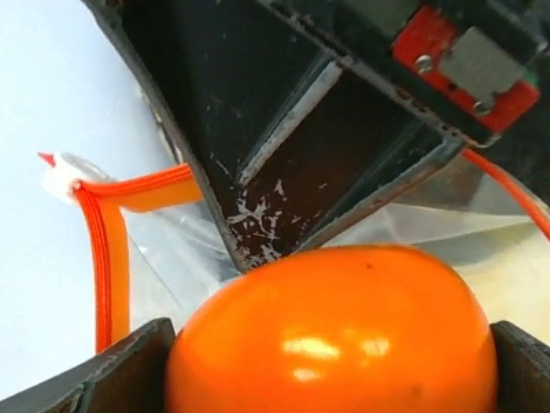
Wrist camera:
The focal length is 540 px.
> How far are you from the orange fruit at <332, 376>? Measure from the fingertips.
I'd put it at 4.9 cm.
